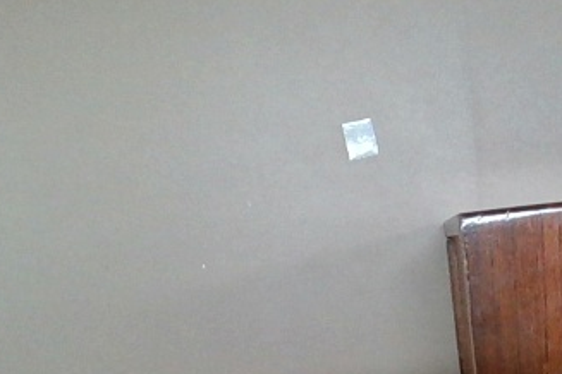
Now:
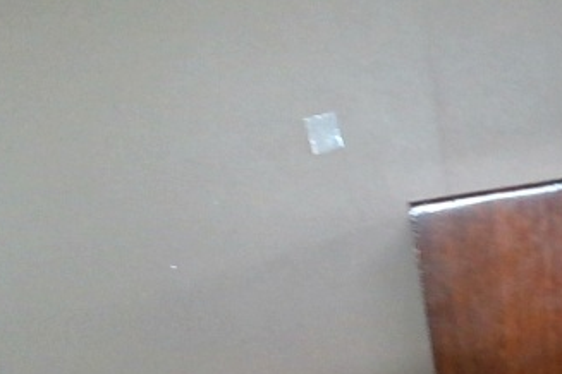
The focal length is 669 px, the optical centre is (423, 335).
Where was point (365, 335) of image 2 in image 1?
[392, 342]
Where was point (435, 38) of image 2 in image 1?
[475, 50]
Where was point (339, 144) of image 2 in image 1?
[375, 152]
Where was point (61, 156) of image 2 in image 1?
[96, 152]
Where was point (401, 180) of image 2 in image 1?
[435, 190]
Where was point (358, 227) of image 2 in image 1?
[390, 234]
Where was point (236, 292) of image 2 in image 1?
[265, 294]
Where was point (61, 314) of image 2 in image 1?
[88, 309]
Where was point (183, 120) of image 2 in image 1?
[220, 121]
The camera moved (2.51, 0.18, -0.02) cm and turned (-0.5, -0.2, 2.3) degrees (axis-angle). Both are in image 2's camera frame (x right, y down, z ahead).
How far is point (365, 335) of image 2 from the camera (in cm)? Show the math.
In image 1: (392, 342)
Lens distortion: small
Corrected for the turn = (392, 342) rotated by (0.5, 0.2, -2.3) degrees = (395, 337)
Parallax in x = 395 - 365 = 30 px
Pixels from centre = 395 - 423 = -28 px
Depth = (focal length × move right - pixels from centre × move ahead) / parallax = (669 × 2.51 - (-28) × (-0.02)) / 30 = (1679.19 - 0.56) / 30 = 1678.63 / 30 = 56.0 cm
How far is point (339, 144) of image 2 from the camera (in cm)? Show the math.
In image 1: (375, 152)
Lens distortion: small
Corrected for the turn = (375, 152) rotated by (0.5, 0.2, -2.3) degrees = (370, 148)
Parallax in x = 370 - 339 = 31 px
Pixels from centre = 370 - 423 = -53 px
Depth = (focal length × move right - pixels from centre × move ahead) / parallax = (669 × 2.51 - (-53) × (-0.02)) / 31 = (1679.19 - 1.06) / 31 = 1678.13 / 31 = 54.1 cm
